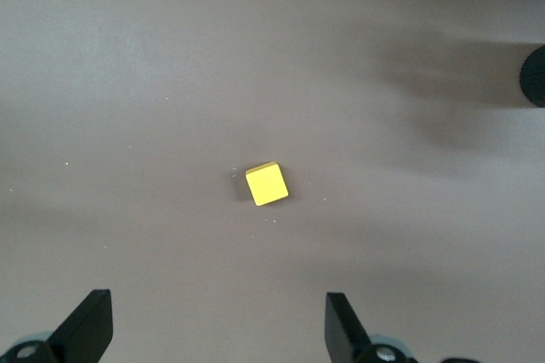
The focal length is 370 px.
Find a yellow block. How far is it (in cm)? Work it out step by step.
Position in the image: (265, 179)
Edges: (260, 165), (272, 201)
Apparent span = √((272 - 260)² + (201 - 165)²) = 38 px
Actual span ≈ 5.4 cm
Distance = focal length · actual span / apparent span = 370 · 5.4 / 38 = 52.6 cm
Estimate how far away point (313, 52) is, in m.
0.551
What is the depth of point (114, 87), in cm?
56.2
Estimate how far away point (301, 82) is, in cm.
55.7
